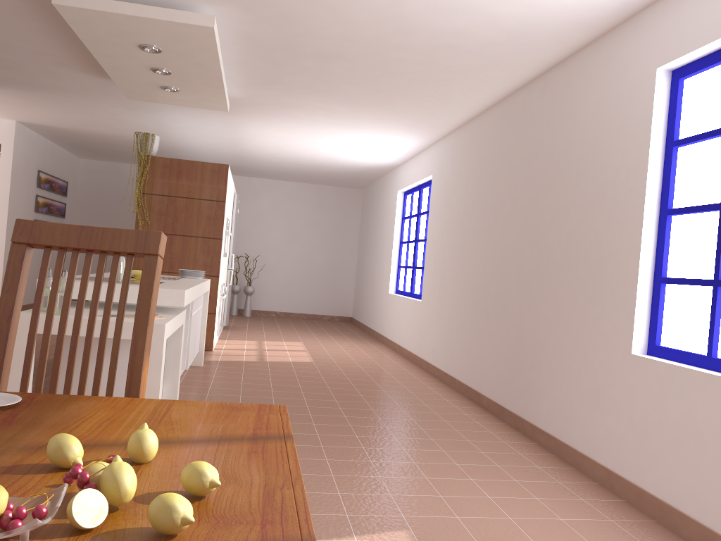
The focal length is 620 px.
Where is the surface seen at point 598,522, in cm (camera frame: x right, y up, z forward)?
(104, -110, 273)

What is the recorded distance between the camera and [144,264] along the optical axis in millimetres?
1384

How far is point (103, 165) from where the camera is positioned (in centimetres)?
1091

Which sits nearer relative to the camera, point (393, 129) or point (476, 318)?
point (476, 318)

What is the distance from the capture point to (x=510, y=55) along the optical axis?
4.10 metres

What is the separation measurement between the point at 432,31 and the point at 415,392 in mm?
2936

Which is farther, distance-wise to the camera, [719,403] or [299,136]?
[299,136]

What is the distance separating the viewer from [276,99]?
5.75 meters

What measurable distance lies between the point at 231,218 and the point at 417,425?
16.5 ft

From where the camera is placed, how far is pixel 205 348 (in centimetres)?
666

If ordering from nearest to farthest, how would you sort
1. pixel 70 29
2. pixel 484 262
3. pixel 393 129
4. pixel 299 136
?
pixel 70 29 → pixel 484 262 → pixel 393 129 → pixel 299 136

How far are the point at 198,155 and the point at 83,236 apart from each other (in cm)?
834

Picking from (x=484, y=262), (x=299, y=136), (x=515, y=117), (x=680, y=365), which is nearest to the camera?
(x=680, y=365)

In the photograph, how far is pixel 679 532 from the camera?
2668 millimetres

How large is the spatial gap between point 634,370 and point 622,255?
0.61m

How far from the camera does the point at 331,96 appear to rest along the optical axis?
5462 mm

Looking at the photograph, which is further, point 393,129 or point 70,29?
point 393,129

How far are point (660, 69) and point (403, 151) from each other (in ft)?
15.3

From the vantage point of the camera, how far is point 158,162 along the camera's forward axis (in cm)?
654

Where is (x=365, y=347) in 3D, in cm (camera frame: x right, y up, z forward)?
(7, -100, 812)

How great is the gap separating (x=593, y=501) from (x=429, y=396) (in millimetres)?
2312

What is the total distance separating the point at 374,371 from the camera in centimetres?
626

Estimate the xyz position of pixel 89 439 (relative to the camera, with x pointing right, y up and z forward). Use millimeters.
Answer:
(-387, -242, 893)
